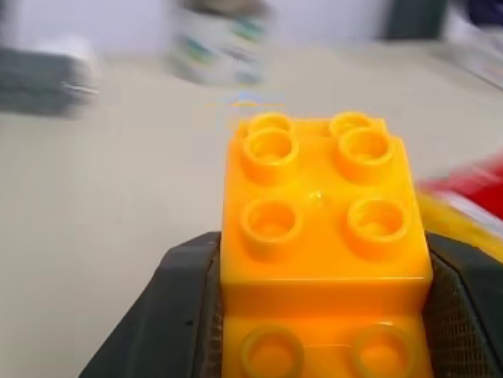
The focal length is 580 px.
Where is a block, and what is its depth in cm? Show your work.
Position in the image: (325, 264)
Endpoints: (222, 277), (430, 274)
Size in pixels = sqrt((430 - 222)**2 + (277 - 274)**2) = 208 px
True size ~ 3.0 cm
Distance = focal length * true size / size in pixels = 580 * 3.0 / 208 = 8.4 cm
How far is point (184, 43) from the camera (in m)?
0.500
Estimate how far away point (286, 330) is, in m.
0.085
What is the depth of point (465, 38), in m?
0.611
